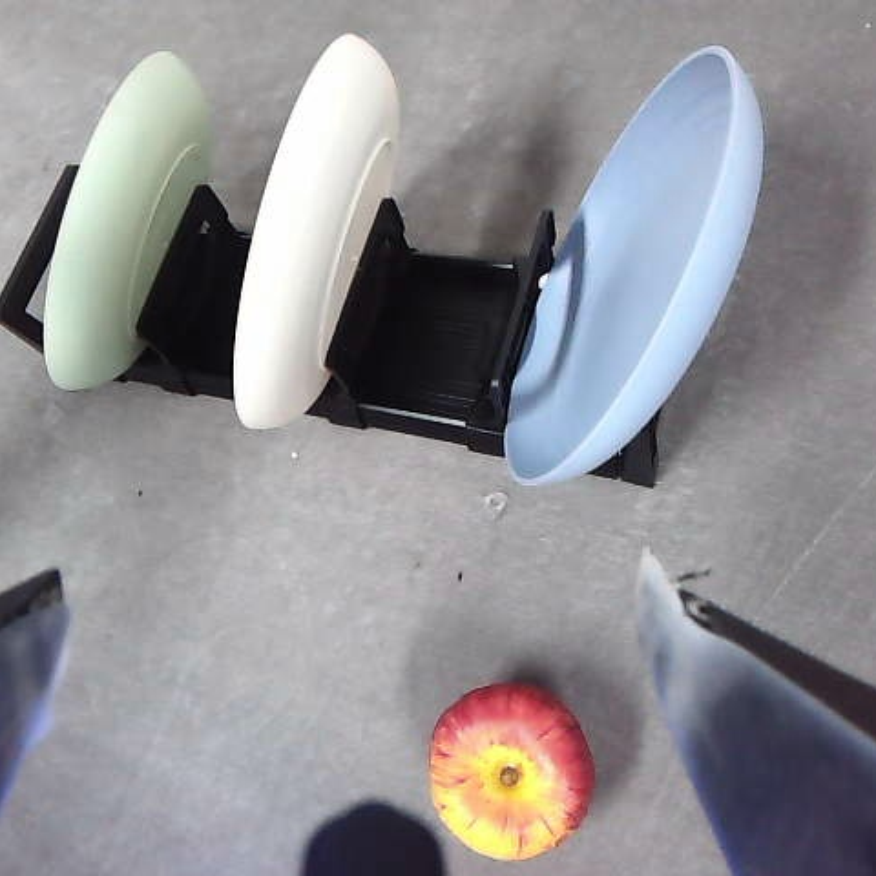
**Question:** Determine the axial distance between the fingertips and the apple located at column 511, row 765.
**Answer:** about 6.0 inches

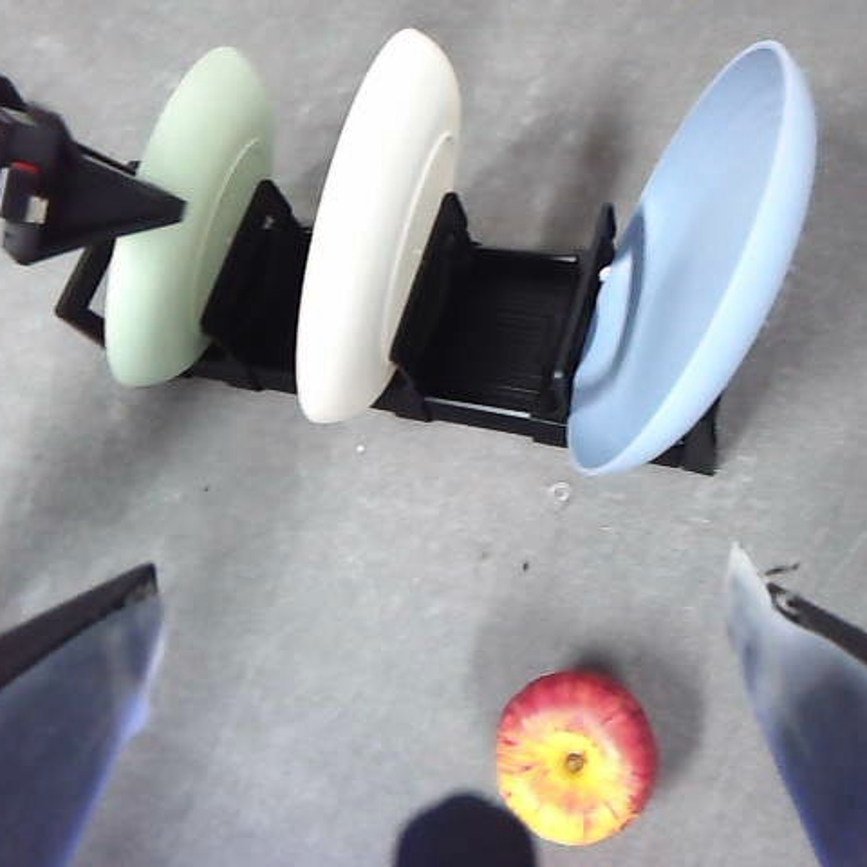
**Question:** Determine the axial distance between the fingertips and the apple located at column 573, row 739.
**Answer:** about 6.2 inches

